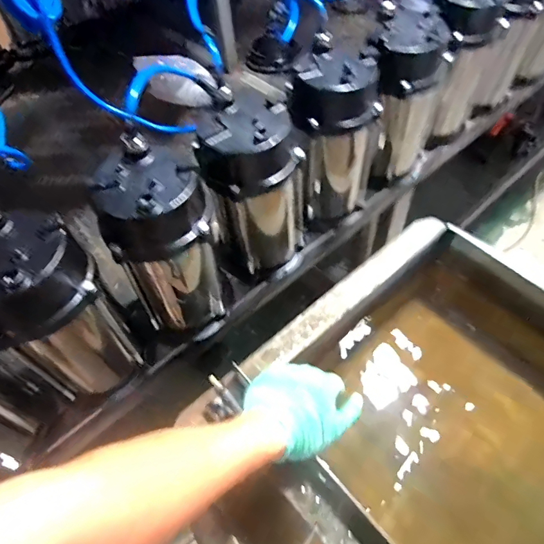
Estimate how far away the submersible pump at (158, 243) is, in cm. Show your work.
Edge pixels: (120, 136), (224, 314)
Physical span ≈ 26.3 cm
Apparent span = √((224 - 120)² + (314 - 136)²) = 206 px
Focal length ≈ 410 px
Distance from the camera = focal length · physical span / apparent span = 410 · 26.3 / 206 = 52.3 cm
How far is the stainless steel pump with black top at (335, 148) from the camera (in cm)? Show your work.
Edge pixels: (329, 50), (345, 216)
Physical span ≈ 25.5 cm
Apparent span = √((345 - 329)² + (216 - 50)²) = 167 px
Distance from the camera = focal length · physical span / apparent span = 410 · 25.5 / 167 = 62.6 cm
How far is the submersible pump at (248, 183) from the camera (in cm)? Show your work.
Edge pixels: (230, 106), (290, 260)
Physical span ≈ 23.0 cm
Apparent span = √((290 - 230)² + (260 - 106)²) = 165 px
Distance from the camera = focal length · physical span / apparent span = 410 · 23.0 / 165 = 57.2 cm
